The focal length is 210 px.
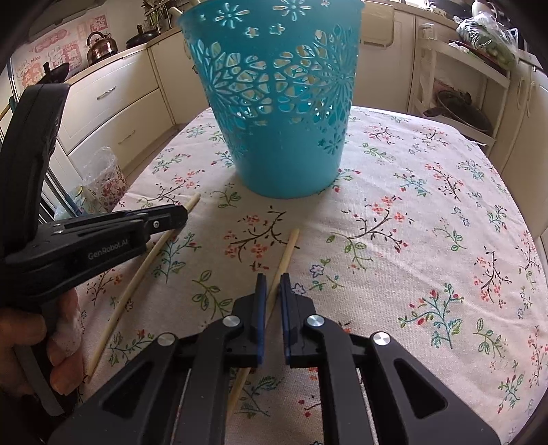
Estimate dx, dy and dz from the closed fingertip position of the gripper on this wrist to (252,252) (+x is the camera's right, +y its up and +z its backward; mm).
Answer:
(-16, 20, -17)

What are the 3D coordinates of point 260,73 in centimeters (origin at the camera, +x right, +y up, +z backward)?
(-0.7, 8.3, -9.0)

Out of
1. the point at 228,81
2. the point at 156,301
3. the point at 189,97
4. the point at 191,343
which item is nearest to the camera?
the point at 191,343

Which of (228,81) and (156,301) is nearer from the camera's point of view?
(228,81)

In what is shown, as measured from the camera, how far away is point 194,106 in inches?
44.09

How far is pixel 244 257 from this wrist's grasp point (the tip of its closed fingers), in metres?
0.031

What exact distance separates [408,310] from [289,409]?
0.296ft

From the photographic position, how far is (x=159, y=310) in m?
0.123

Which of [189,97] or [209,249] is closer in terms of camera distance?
[209,249]

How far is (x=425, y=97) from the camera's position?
549mm

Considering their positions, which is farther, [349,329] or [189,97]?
[189,97]

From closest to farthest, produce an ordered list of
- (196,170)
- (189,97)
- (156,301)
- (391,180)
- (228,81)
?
(228,81), (156,301), (391,180), (196,170), (189,97)

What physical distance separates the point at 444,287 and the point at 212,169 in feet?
0.783

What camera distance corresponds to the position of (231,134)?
139 mm

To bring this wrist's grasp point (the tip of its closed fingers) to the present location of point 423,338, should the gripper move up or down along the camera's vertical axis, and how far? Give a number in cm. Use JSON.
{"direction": "down", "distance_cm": 2.9}

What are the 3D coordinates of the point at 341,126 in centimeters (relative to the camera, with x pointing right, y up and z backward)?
(5.0, 7.6, -13.7)

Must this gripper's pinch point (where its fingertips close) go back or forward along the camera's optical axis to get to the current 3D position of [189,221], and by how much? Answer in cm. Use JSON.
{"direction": "forward", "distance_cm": 4.3}

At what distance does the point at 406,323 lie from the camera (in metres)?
0.099

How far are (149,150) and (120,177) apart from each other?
19.66 inches

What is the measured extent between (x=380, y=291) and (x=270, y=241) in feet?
0.271

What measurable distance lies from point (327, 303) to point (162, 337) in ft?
0.297

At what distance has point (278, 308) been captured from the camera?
119 millimetres

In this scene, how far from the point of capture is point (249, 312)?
8.8 cm

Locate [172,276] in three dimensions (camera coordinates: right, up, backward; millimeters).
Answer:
(-75, -34, -139)

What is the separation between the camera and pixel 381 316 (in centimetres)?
10.6

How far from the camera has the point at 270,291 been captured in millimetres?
126
